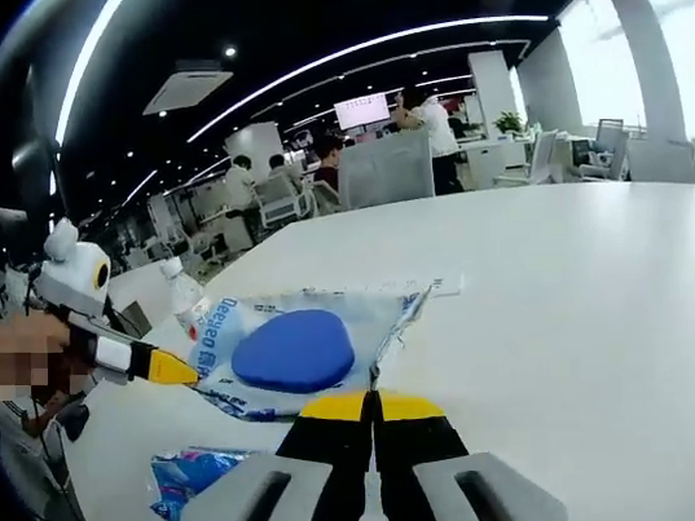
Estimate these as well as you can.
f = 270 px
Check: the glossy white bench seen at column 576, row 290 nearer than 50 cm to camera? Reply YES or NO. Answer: YES
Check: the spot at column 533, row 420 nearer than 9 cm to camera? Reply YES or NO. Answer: NO
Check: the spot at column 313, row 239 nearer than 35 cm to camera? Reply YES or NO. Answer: NO
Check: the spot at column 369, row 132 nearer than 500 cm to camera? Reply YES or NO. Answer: YES
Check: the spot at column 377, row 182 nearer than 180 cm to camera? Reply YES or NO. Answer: YES
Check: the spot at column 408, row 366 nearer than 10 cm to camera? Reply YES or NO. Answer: NO
